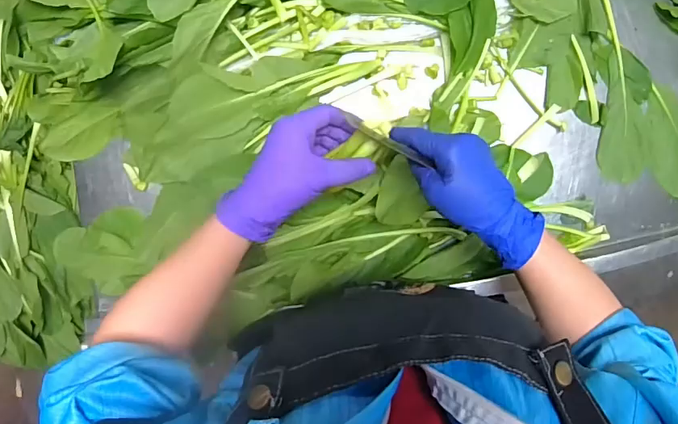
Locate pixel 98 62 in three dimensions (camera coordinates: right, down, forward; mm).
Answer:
(-235, -151, 439)

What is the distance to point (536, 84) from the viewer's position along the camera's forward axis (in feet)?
1.814

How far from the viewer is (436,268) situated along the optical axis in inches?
21.15

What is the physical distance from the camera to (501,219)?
1.324ft

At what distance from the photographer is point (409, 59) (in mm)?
548

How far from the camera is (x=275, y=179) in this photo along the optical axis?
0.392 metres

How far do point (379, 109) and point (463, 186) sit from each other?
0.188 metres

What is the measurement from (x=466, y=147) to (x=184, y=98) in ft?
0.940

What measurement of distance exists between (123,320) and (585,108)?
558 millimetres

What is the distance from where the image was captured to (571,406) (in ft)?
0.820

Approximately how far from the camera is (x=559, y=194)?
56.6cm

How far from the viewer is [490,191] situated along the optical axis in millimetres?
403

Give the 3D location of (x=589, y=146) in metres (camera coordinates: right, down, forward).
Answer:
(0.319, -0.073, 0.563)

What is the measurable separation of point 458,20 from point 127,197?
0.445 metres

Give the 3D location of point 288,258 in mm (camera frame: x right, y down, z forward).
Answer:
(-51, 46, 502)

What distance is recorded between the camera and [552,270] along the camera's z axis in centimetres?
39.7
